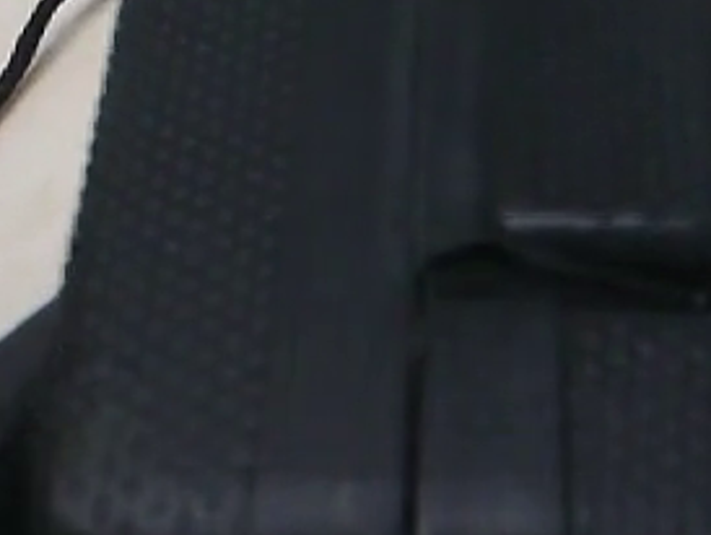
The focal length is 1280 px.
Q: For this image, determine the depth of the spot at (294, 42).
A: 10.0 centimetres from the camera.
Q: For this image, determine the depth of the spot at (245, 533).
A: 8.4 centimetres from the camera.
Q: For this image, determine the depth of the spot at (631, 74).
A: 9.8 centimetres from the camera.
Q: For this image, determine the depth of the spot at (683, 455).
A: 8.6 centimetres from the camera.
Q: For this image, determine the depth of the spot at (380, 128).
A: 9.6 centimetres from the camera.
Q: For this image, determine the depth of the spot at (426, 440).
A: 8.5 centimetres from the camera.
